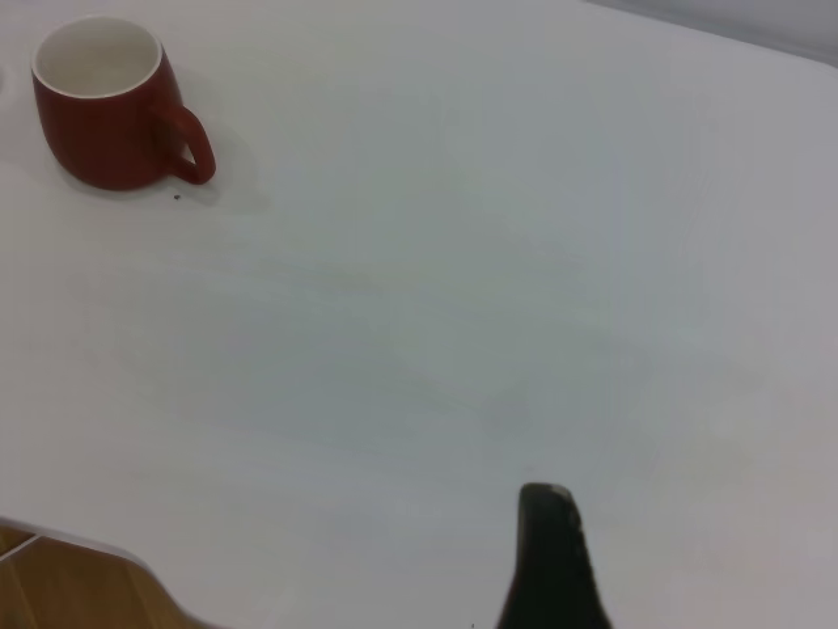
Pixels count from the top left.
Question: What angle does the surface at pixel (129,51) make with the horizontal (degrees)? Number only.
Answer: 58

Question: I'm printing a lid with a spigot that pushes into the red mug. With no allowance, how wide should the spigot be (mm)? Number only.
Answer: 78

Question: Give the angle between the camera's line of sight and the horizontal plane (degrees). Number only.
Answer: 58

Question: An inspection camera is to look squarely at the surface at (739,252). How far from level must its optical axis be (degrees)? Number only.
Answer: 90

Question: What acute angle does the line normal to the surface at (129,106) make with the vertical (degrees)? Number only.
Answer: 78

